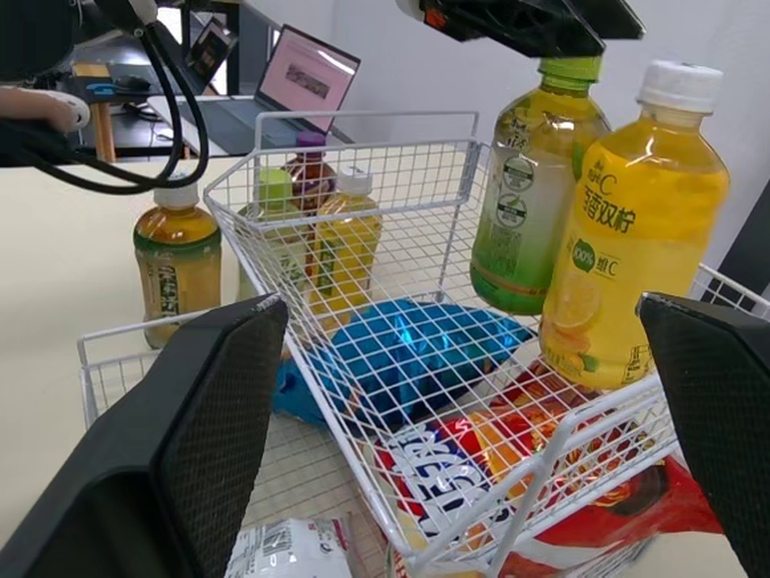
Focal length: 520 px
Which is farther out, the purple-capped bottle at (313, 178) or the yellow bottle at (653, 186)? Answer in a sentence.
=> Between the yellow bottle at (653, 186) and the purple-capped bottle at (313, 178), the one that lies farther from the camera is the purple-capped bottle.
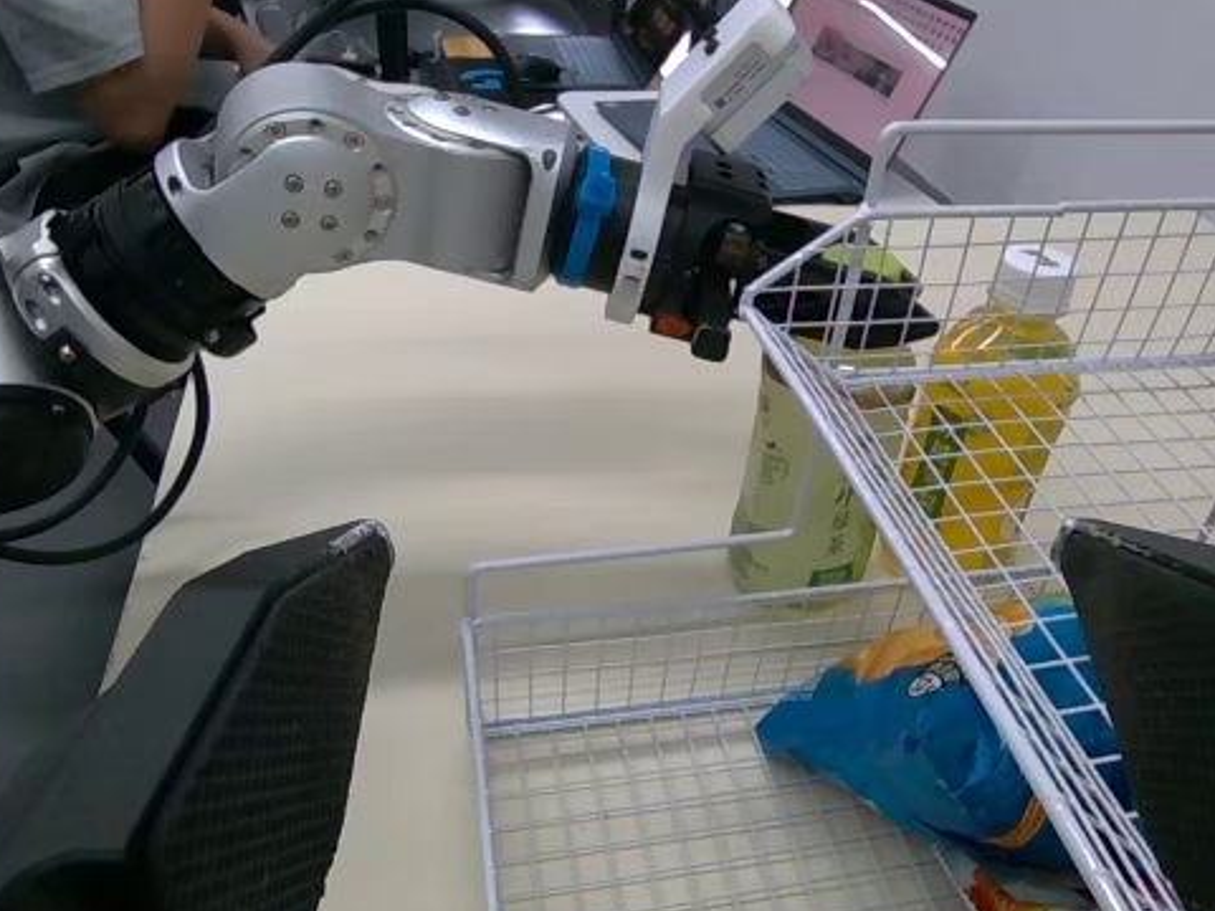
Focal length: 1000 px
Which is farther out, the laptop at (884, 36) or the white cap at (1036, 272)? Answer in a sentence.
=> Between the white cap at (1036, 272) and the laptop at (884, 36), the one that lies farther from the camera is the laptop.
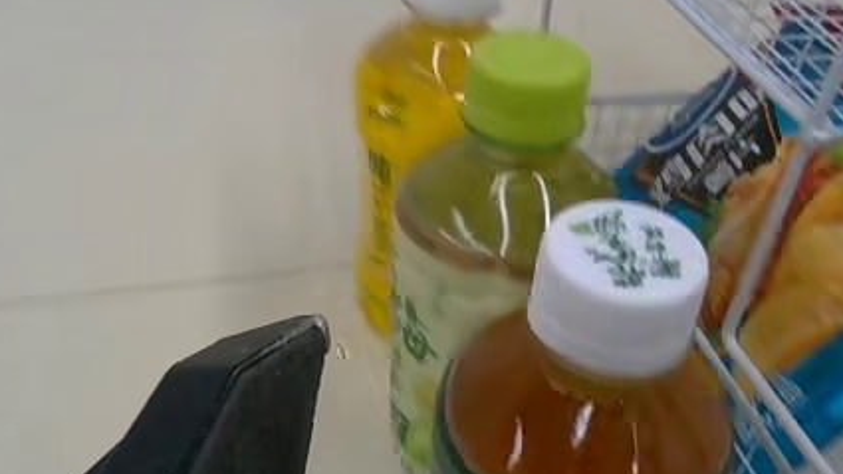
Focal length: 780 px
Which is farther out, the white cap at (621, 268) or the yellow bottle at (411, 74)? Answer in a sentence.
=> Between the yellow bottle at (411, 74) and the white cap at (621, 268), the one that lies farther from the camera is the yellow bottle.
